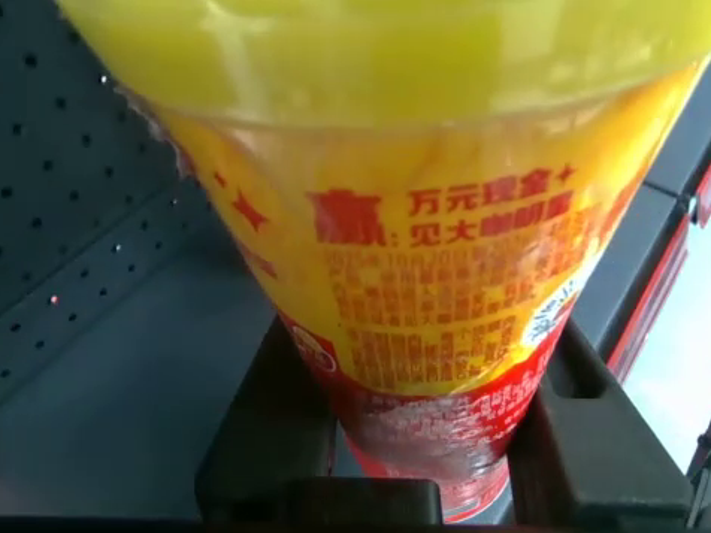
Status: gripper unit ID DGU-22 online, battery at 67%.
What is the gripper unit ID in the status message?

The gripper unit ID is DGU-22.

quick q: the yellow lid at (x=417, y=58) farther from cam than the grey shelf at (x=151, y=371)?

No

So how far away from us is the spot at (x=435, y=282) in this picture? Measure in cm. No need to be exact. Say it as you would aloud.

Five centimetres

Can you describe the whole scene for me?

A black gripper is around a tapered container with a yellow top and a yellow and red label printed with Chinese text. Behind it are dark grey surfaces, including a panel dotted with small holes. Part of a bright area with some red edging shows at the right.

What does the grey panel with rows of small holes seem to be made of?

It seems to be made of painted metal.

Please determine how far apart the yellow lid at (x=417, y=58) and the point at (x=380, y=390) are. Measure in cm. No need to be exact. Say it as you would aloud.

Five centimetres

